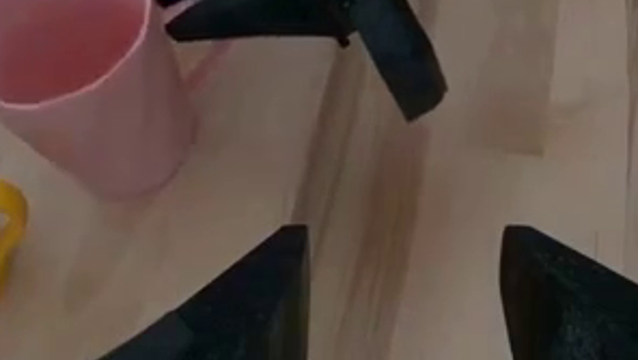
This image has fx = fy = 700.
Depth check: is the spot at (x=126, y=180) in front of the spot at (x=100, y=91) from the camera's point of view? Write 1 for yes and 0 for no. 0
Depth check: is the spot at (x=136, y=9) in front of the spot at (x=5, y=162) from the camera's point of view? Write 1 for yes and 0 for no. 1
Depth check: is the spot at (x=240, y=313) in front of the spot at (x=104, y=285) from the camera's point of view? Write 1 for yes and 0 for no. 1
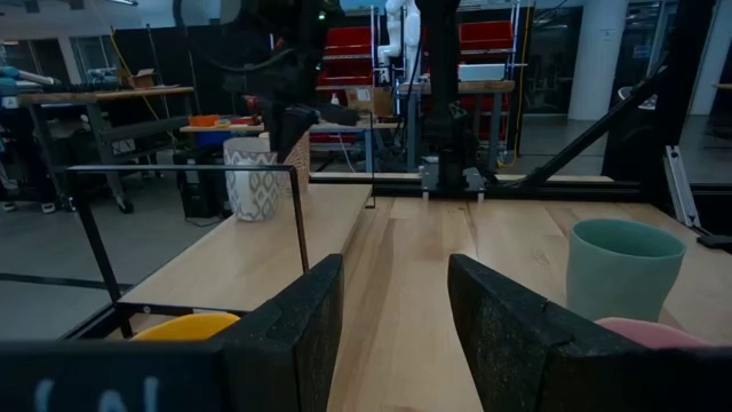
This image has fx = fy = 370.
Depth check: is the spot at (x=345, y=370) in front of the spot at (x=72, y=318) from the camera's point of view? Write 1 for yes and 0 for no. 1
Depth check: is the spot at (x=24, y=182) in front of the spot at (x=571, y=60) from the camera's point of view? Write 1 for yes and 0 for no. 1
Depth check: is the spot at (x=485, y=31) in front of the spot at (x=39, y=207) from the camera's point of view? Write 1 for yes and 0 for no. 1
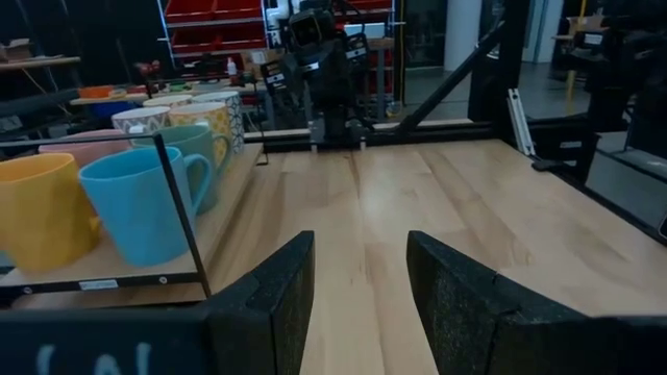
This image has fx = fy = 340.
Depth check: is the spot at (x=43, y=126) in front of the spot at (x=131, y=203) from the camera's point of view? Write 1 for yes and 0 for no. 0
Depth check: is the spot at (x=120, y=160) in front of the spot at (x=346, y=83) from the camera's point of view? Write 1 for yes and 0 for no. 1
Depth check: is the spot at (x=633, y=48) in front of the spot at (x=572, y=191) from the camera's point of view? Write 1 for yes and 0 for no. 0
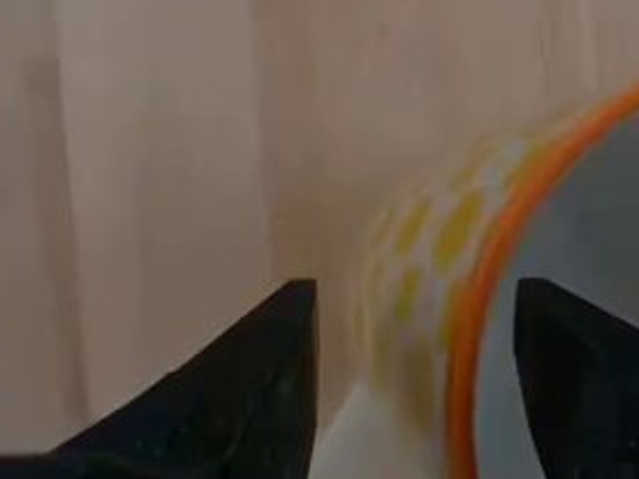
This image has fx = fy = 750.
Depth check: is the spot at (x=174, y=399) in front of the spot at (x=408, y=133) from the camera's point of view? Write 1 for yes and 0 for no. 1
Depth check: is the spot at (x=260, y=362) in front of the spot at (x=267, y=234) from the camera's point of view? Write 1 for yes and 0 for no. 1
